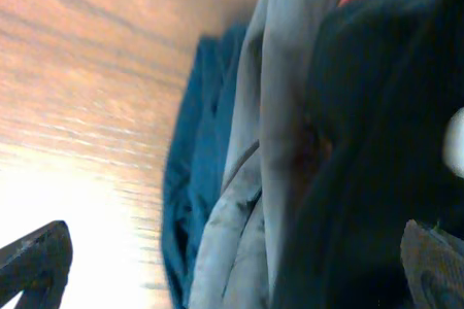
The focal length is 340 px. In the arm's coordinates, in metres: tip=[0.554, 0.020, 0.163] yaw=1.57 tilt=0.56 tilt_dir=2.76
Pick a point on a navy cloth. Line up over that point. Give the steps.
Navy cloth: at (201, 135)
Spot straight below the gripper: (190, 195)
Gap right in the picture: about 0.007 m
Gap up in the picture: about 0.040 m
Picture right, in the arm's axes = (cos(yaw), sin(yaw)) = (cos(1.57), sin(1.57)) = (0.001, 1.000)
Picture up, in the arm's axes = (-sin(yaw), cos(yaw)) = (-1.000, 0.001)
Move = gap right * picture right + gap up * picture up = 0.007 * (0.001, 1.000) + 0.040 * (-1.000, 0.001) = (-0.040, 0.007) m
Goal = tip + move = (0.554, 0.020) + (-0.040, 0.007) = (0.514, 0.027) m
Length of the move = sqrt((-0.040)^2 + 0.007^2) = 0.041 m
Lined up before the move (within 0.02 m)? 0.041 >= 0.02, so no
